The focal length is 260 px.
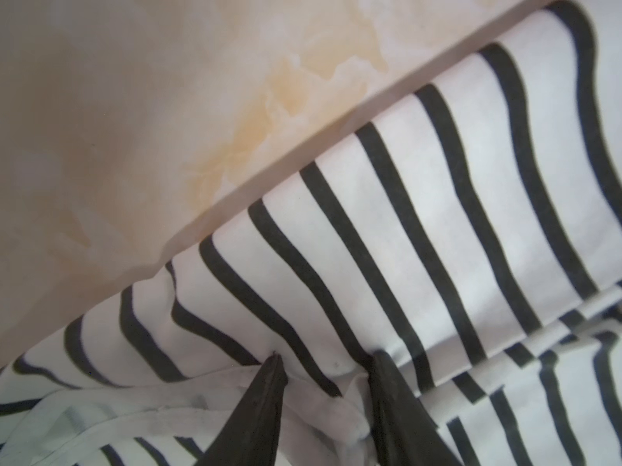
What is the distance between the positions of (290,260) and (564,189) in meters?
0.08

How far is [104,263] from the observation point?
9.5 centimetres

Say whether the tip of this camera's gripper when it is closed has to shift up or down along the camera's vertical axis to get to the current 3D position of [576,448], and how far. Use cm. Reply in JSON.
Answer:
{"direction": "down", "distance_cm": 2.5}

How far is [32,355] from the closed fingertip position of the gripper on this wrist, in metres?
0.10

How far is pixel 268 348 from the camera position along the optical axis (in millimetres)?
91

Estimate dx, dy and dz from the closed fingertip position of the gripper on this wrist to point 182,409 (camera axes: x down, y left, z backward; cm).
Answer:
(1.2, 5.0, -0.3)

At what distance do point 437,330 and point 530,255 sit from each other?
0.115 feet

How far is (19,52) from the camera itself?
3.13 inches

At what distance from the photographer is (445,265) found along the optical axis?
0.258ft

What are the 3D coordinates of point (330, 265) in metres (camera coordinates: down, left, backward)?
(0.009, -0.006, -0.082)

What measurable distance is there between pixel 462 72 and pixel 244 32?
2.37 inches

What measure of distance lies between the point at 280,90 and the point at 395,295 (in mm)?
69

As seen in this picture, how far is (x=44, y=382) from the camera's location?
100 millimetres

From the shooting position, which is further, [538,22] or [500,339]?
[500,339]

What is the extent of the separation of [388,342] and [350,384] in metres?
0.02

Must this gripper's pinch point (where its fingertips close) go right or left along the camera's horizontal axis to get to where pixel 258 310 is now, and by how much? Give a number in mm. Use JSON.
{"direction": "left", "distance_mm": 21}

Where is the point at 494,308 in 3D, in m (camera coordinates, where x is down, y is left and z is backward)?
(0.023, -0.060, -0.082)

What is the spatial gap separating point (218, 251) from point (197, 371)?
4.3 centimetres

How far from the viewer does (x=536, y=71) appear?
6.0 cm

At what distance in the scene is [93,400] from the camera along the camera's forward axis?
102mm

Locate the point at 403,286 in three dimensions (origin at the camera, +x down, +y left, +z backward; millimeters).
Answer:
(16, -30, -82)

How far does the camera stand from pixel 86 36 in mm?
77

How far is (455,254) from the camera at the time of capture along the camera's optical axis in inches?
3.05

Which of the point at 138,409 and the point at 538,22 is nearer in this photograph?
the point at 538,22

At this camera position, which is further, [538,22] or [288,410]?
[288,410]
